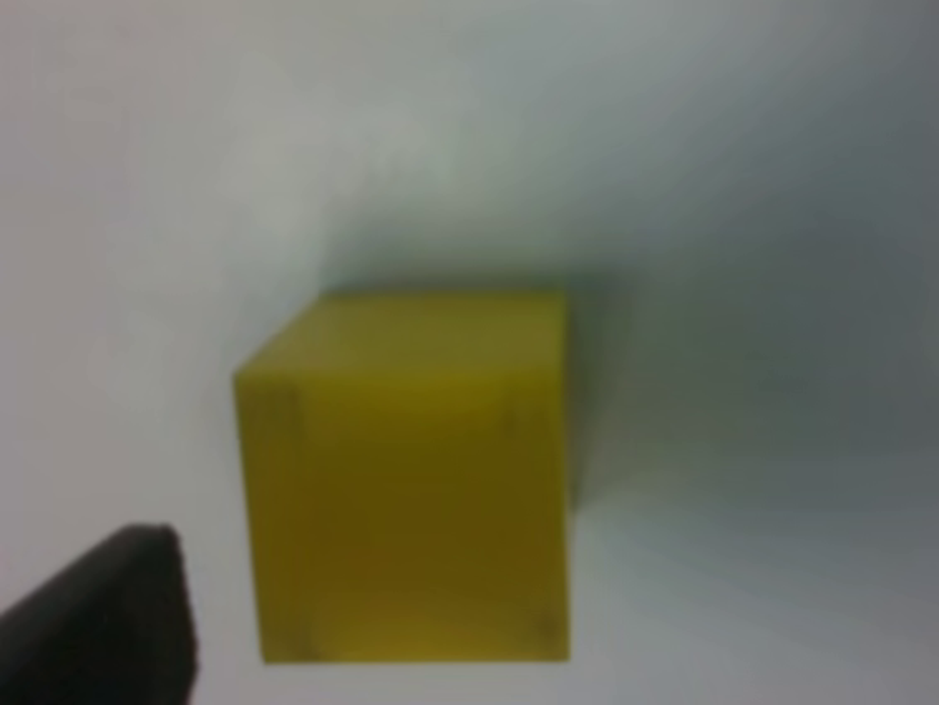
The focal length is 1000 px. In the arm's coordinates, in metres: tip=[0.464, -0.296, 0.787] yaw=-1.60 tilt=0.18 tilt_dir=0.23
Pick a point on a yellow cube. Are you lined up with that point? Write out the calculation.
Yellow cube: at (407, 480)
Going straight down, the gripper lands at: (566, 557)
Offset right in the image ≈ -0.019 m
Offset up in the image ≈ 0.010 m
Image right, in the arm's axes = (cos(yaw), sin(yaw)) = (cos(-1.60), sin(-1.60)) = (-0.029, -1.000)
Image up, in the arm's axes = (-sin(yaw), cos(yaw)) = (1.000, -0.029)
Move = offset right × image right + offset up × image up = -0.019 × (-0.029, -1.000) + 0.010 × (1.000, -0.029) = (0.011, 0.019) m
New position = tip + move = (0.464, -0.296) + (0.011, 0.019) = (0.475, -0.277) m
Length of the move = √(0.011² + 0.019²) = 0.022 m
Lined up (within 0.02 m)? 0.022 ≥ 0.02, so no
